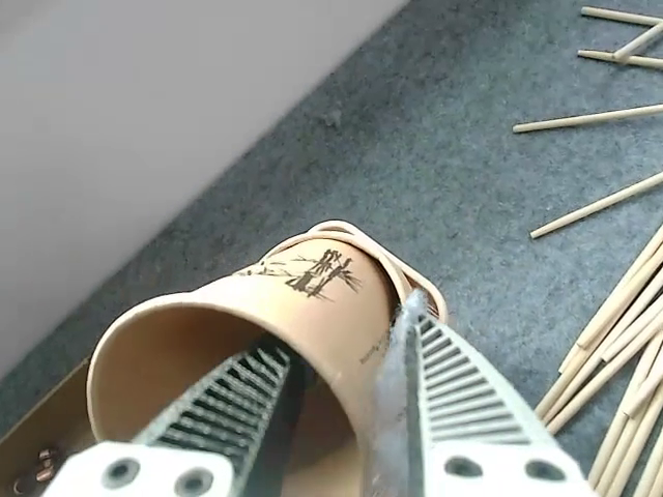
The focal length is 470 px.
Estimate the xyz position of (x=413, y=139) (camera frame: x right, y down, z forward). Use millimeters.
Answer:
(70, -93, 396)

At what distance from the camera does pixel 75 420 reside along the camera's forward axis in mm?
412

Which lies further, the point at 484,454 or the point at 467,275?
the point at 467,275

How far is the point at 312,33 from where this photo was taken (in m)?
0.431

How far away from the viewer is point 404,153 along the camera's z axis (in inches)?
15.52

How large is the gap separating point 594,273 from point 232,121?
12.88 inches

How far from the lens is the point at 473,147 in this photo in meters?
0.371

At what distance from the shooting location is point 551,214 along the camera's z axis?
32.6 cm

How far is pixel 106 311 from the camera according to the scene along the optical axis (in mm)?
462

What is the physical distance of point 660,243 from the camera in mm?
288

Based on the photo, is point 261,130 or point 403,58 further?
point 261,130

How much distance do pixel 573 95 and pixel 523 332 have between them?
0.609ft

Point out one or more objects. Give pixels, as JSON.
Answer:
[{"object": "tan paper cup", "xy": [301, 294]}]

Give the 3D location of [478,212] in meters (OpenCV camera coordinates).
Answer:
(0.109, -0.027, 0.348)

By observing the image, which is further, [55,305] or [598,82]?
[55,305]

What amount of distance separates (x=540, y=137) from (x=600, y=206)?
7.2 cm

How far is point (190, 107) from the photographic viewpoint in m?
0.410

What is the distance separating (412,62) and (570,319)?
0.861 ft
